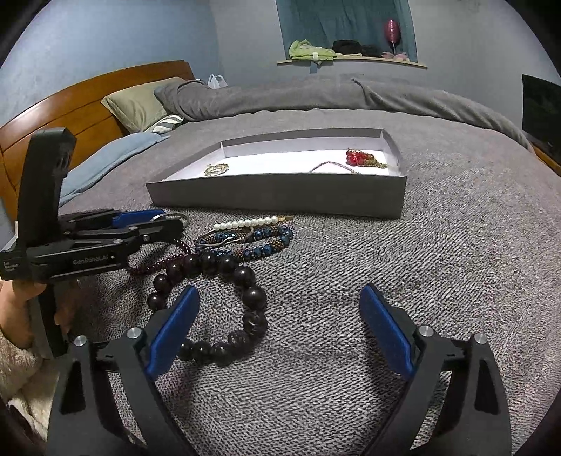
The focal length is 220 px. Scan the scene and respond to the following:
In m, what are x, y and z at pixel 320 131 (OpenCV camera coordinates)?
(0.068, -0.155, 0.307)

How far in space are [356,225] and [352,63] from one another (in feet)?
7.748

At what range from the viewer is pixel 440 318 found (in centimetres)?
9.0

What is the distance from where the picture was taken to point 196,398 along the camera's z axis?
8.7 centimetres

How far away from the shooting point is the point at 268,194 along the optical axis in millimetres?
182

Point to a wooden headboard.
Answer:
[88, 116]

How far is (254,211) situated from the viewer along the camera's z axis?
0.197m

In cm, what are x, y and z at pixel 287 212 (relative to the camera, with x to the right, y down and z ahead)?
(0.9, -1.5, 18.4)

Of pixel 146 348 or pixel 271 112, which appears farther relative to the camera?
pixel 271 112

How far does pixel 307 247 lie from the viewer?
14.5 centimetres

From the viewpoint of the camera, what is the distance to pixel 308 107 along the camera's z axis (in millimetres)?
727

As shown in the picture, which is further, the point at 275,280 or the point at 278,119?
the point at 278,119

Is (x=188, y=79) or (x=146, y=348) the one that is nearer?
(x=146, y=348)

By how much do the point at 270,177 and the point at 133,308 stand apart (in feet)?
0.510

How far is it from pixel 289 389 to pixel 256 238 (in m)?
0.110

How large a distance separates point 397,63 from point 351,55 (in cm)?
49.5

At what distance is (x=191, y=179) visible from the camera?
20.2cm

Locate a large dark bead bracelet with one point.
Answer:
(252, 298)

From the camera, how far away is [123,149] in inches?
25.65
